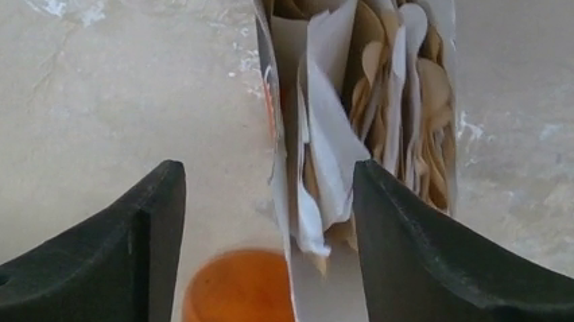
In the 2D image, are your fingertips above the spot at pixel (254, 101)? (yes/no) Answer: No.
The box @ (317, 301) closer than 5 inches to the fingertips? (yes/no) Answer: Yes.
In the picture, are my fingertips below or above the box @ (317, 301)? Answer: Above.
